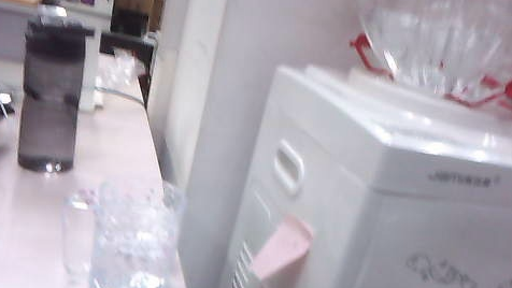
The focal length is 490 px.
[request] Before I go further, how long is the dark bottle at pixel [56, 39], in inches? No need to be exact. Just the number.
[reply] 8
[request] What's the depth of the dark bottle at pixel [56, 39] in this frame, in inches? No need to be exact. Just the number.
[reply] 23
